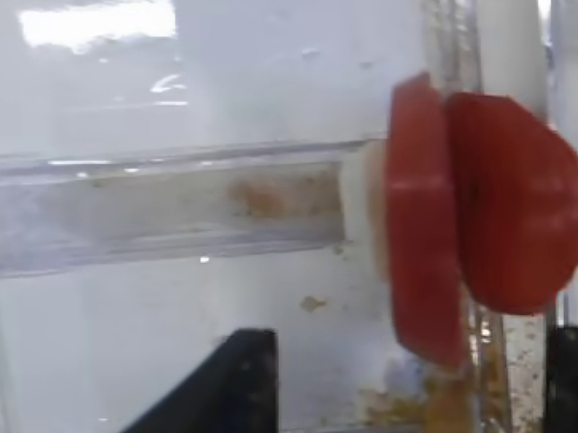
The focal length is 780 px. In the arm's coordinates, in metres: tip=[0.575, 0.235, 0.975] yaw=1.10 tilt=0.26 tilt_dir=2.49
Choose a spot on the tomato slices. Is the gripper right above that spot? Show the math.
Tomato slices: at (484, 217)
Going straight down, the gripper lands at: (393, 277)
Error right in the picture ≈ 0.024 m
Error up in the picture ≈ 0.014 m
Picture right, in the arm's axes = (cos(yaw), sin(yaw)) = (cos(1.10), sin(1.10)) = (0.454, 0.891)
Picture up, in the arm's axes = (-sin(yaw), cos(yaw)) = (-0.891, 0.454)
Move = error right · picture right + error up · picture up = 0.024 · (0.454, 0.891) + 0.014 · (-0.891, 0.454) = (-0.002, 0.028) m
New position = tip + move = (0.575, 0.235) + (-0.002, 0.028) = (0.573, 0.263) m
Distance to move = √((-0.002)² + 0.028²) = 0.028 m
Lined up (within 0.02 m)? 0.028 ≥ 0.02, so no
